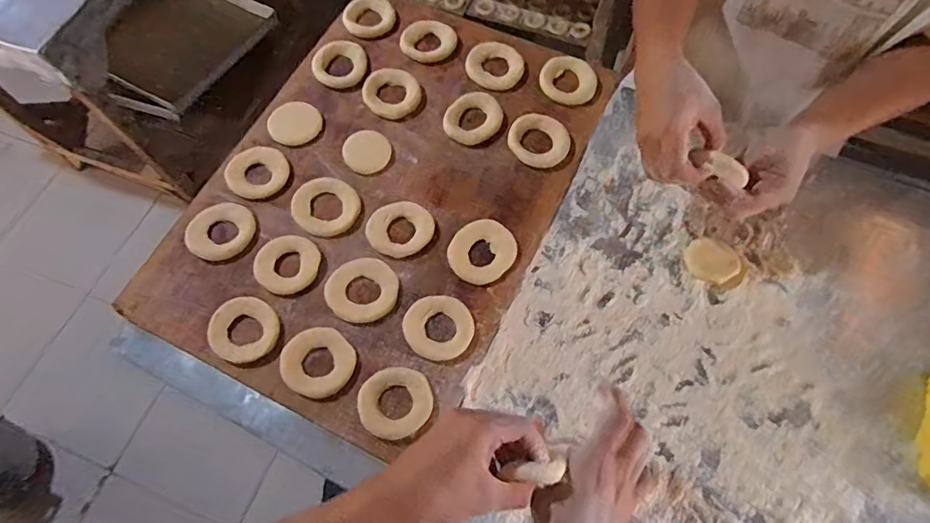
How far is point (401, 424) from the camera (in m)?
0.551
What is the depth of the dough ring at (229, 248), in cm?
64.1
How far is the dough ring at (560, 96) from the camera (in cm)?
72.1
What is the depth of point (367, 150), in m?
0.687
